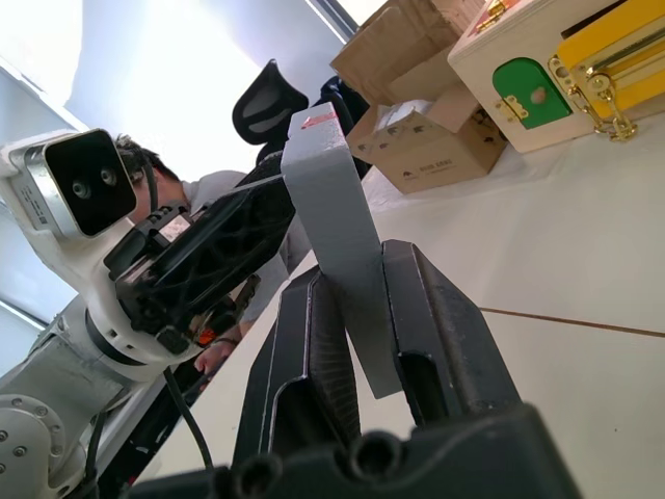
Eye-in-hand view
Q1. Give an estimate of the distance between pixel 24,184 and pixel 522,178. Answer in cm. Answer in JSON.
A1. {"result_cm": 41.1}

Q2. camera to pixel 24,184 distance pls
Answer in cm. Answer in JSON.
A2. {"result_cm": 15.3}

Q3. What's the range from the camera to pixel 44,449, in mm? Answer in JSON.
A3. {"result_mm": 190}

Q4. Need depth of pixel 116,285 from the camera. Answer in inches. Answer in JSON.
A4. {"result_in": 6.9}

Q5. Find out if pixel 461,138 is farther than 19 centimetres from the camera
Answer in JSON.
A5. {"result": true}

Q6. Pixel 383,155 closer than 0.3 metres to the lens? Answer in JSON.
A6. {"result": false}

